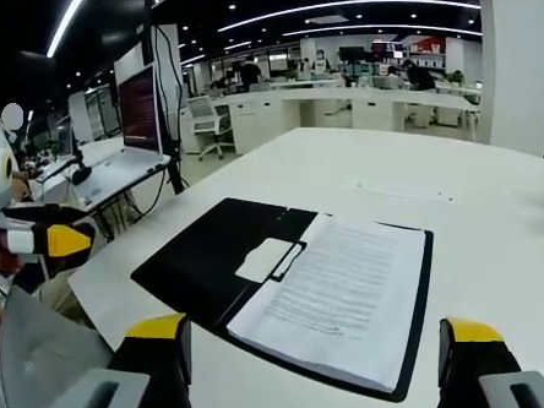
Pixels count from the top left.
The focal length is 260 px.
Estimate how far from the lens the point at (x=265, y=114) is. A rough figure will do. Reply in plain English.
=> Close to 272 centimeters.
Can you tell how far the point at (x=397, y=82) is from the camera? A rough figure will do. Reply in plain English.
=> Approximately 330 centimeters.
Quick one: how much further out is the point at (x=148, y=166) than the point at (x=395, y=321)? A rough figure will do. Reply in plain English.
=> The point at (x=148, y=166) is farther by 33 centimeters.
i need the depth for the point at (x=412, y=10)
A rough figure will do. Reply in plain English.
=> The point at (x=412, y=10) sits about 411 centimeters away.
